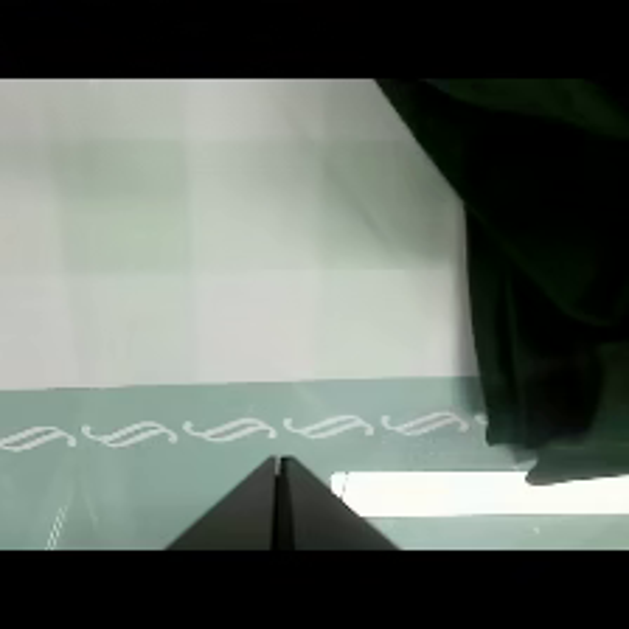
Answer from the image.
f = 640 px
* **foreground pick, the surface at 433,127 vs the surface at 304,358:** The surface at 433,127
* **z offset the surface at 133,523 from the surface at 456,209:** 4.1 cm
* **the surface at 349,290 distance from lens:** 23.3 cm
* **true distance the surface at 133,523 to the surface at 433,127:** 18.9 cm
* **camera depth of the surface at 318,105:** 20.6 cm
* **depth of the surface at 124,335:** 23.1 cm
* **the surface at 318,105–the surface at 456,209 distance:** 6.0 cm
